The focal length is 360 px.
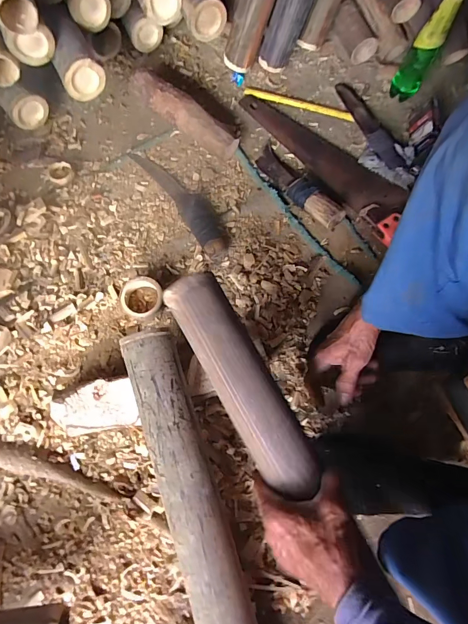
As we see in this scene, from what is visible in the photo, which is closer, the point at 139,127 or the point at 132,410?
the point at 132,410

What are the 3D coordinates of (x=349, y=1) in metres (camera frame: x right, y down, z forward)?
(0.252, -0.677, 0.803)

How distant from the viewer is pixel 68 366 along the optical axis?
23.68 inches

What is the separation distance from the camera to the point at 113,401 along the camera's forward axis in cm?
54.1

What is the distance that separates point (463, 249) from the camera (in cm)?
29.5

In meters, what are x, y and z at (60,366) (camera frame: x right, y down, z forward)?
(-0.289, 0.091, 0.601)

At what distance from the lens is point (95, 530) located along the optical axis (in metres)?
0.53

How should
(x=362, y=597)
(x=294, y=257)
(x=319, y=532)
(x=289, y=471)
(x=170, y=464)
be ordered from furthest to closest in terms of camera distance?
(x=294, y=257)
(x=170, y=464)
(x=289, y=471)
(x=319, y=532)
(x=362, y=597)

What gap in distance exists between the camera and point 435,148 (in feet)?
0.90

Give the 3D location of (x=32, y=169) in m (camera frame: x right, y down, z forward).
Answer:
(-0.401, -0.283, 0.717)

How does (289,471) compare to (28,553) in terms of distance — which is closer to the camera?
(289,471)

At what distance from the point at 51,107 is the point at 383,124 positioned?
2.322ft

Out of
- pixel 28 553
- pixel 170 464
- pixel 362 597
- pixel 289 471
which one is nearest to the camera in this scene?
pixel 362 597

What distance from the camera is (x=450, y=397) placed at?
0.60m

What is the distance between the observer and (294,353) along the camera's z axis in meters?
0.63

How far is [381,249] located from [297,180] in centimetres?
20.8

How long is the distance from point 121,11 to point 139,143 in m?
0.29

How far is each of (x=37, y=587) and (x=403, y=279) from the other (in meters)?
0.63

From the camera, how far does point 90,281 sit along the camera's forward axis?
648 mm

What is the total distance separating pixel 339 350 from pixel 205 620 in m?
0.38

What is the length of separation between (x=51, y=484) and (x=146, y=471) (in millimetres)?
145

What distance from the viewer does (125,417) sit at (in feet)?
1.78

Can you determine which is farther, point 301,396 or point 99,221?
point 99,221
